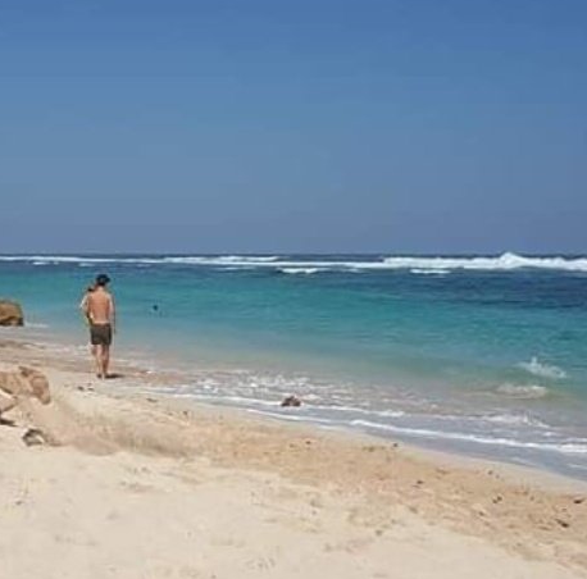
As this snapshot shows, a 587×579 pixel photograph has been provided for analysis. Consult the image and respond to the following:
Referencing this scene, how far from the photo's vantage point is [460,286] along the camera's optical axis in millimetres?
47431

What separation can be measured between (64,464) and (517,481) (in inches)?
158

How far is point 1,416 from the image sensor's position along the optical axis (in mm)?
7659

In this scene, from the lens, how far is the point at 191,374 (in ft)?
53.6

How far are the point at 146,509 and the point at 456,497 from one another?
2928 millimetres

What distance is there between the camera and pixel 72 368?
16.5m

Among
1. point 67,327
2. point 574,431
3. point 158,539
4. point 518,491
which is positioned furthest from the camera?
point 67,327

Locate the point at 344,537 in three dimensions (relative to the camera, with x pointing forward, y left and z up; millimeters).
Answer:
(5997, -280, -1381)

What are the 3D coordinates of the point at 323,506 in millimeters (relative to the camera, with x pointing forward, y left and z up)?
(6712, -186, -1357)

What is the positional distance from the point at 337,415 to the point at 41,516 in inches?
286

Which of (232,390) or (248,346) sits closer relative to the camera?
(232,390)

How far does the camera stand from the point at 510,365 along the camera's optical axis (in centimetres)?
1781

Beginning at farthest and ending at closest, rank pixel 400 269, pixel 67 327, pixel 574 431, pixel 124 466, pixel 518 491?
pixel 400 269 > pixel 67 327 > pixel 574 431 > pixel 518 491 > pixel 124 466

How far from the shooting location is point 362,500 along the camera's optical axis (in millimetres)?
7132

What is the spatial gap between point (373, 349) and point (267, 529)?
14.7 meters

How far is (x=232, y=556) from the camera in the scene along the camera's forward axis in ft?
17.5

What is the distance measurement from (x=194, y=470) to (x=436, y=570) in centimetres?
220

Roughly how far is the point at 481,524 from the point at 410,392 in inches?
302

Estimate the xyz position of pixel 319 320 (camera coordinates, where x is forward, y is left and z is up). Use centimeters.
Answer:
(2798, -69, -82)

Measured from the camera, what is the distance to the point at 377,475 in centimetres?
838

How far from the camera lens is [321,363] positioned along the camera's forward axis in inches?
711

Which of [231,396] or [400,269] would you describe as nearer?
[231,396]

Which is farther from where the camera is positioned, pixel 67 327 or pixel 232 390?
pixel 67 327
